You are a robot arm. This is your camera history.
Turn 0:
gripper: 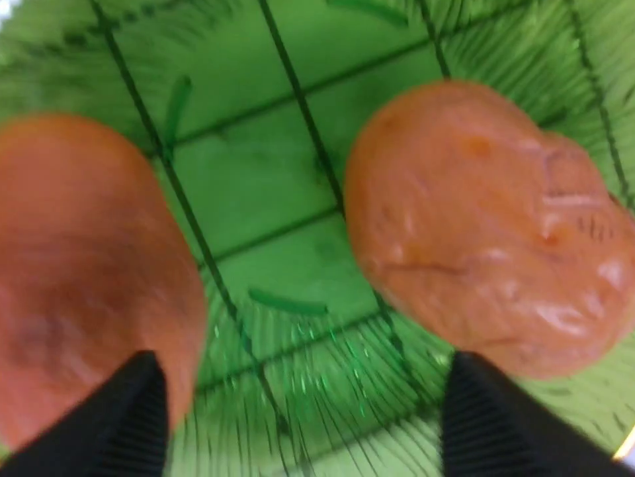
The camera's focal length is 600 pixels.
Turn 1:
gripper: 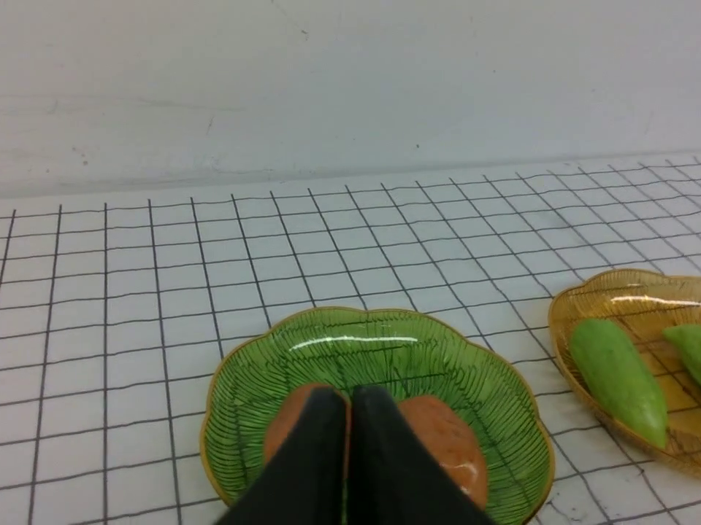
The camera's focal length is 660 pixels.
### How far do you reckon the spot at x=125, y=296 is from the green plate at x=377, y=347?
25 centimetres

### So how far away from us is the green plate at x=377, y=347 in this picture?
55 centimetres

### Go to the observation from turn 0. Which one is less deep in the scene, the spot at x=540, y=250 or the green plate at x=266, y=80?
the spot at x=540, y=250

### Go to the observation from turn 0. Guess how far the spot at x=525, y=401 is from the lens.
9 centimetres

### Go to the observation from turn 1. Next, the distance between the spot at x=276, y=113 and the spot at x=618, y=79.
45 centimetres

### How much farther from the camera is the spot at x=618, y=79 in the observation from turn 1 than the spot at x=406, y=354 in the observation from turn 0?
66 centimetres

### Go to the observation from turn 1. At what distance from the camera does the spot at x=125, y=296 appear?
62 centimetres

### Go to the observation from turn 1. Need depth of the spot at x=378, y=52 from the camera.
75 centimetres

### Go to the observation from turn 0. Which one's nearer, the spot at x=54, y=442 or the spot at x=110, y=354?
the spot at x=54, y=442

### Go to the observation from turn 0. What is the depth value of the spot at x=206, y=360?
19 centimetres

